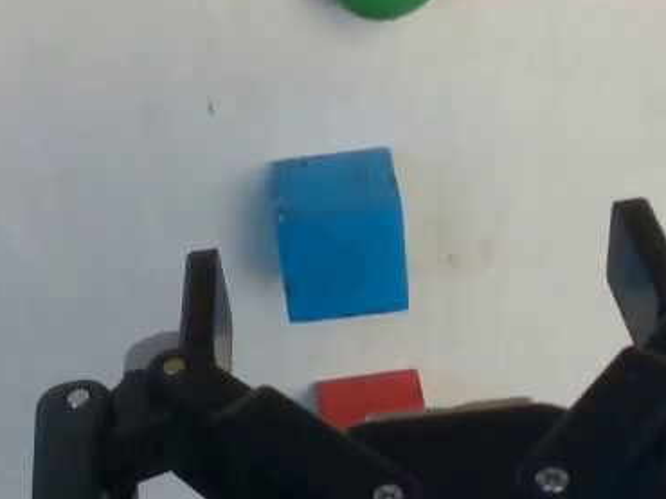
29 millimetres of clearance, enough for the blue cube at [337, 233]? Answer: No
the depth at the red cube at [369, 399], in mm? Roughly is fine. Answer: 509
Give the depth of the blue cube at [337, 233] relative to the camera. [mm] Roughly is fine. Answer: 414
